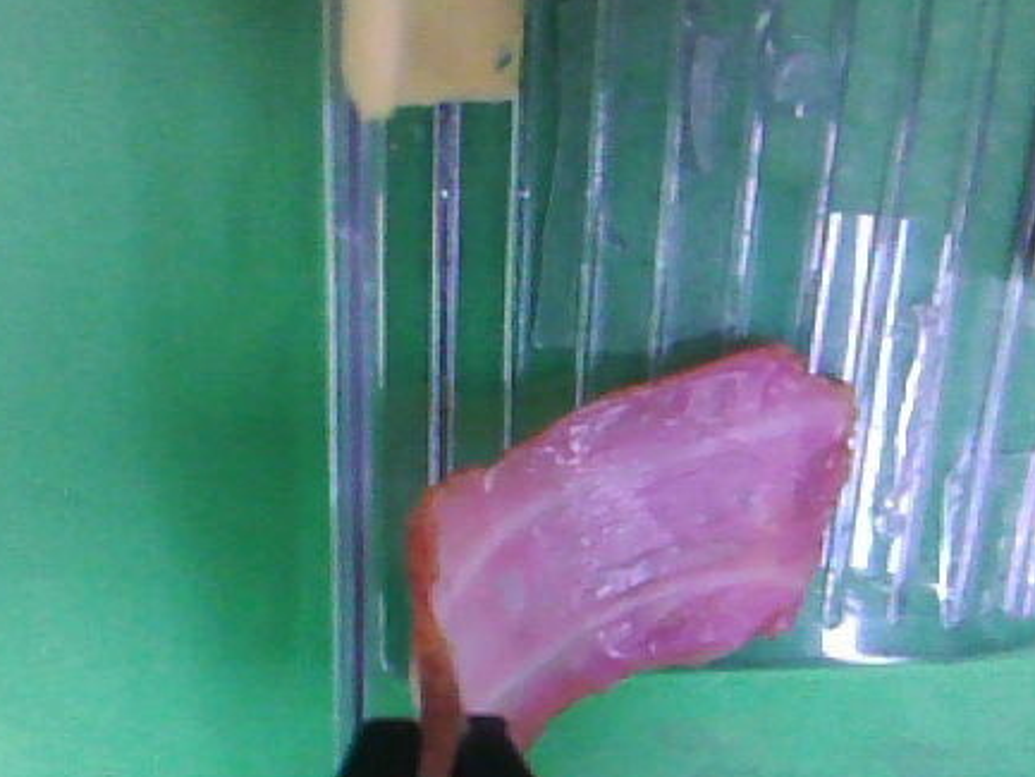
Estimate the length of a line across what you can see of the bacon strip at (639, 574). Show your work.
Physical span ≈ 4.2 cm
Opposite edges: (567, 416), (680, 663)
Span in pixels = √((680 - 567)² + (663 - 416)²) = 272 px
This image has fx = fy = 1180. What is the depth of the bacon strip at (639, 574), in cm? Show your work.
Depth = focal length · physical span / span in pixels = 1180 · 4.2 / 272 = 18.2 cm
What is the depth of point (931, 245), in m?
0.177
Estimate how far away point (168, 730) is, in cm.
19.0
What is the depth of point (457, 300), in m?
0.173
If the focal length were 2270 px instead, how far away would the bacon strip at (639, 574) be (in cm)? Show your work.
Depth = focal length · physical span / span in pixels = 2270 · 4.2 / 272 = 35.1 cm
